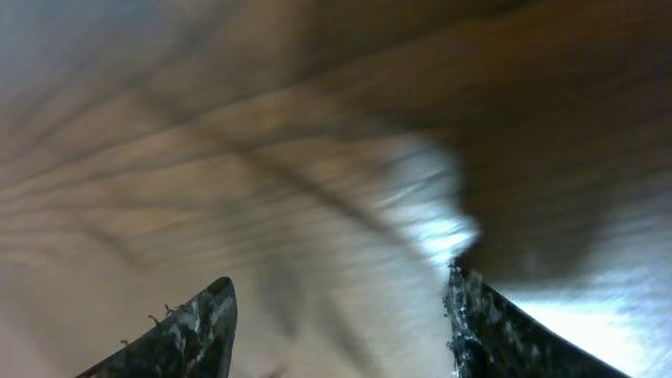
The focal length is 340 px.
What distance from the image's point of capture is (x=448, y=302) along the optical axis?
9.8 centimetres

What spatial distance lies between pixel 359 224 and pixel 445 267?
2.7cm

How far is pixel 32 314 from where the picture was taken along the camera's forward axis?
330 mm

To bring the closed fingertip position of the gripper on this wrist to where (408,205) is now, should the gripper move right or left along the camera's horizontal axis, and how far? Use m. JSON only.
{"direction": "right", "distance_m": 0.021}

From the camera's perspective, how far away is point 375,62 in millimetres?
80

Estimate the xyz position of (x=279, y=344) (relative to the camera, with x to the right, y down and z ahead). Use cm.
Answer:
(-2.4, 7.0, 15.1)

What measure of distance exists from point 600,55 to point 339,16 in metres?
0.05

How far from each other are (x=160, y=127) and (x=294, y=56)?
66 mm

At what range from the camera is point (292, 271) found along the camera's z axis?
0.13 metres

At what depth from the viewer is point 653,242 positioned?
0.07 m

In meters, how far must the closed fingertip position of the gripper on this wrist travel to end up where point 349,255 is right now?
0.02

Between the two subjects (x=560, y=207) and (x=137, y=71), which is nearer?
(x=560, y=207)

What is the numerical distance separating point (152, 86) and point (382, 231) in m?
0.09

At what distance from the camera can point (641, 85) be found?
61 millimetres

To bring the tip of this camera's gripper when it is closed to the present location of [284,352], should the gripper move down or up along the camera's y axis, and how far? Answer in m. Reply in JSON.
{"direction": "down", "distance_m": 0.040}

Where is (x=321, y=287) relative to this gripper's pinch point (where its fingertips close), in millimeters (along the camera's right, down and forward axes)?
(-4, 1, 28)

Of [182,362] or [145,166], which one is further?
[145,166]

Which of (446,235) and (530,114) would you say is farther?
(446,235)

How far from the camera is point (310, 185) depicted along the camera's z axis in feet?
0.34

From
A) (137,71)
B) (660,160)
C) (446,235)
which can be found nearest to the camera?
(660,160)

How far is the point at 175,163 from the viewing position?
13.0cm

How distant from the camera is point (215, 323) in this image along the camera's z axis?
0.273 feet

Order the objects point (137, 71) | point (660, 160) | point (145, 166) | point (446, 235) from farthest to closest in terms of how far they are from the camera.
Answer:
point (145, 166) > point (137, 71) > point (446, 235) > point (660, 160)

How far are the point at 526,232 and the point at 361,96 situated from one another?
0.05 m

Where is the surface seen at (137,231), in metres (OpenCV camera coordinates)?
(-0.096, 0.022, 0.166)

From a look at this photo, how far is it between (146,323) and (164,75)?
169mm

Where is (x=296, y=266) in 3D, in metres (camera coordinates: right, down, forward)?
(-0.013, 0.029, 0.124)
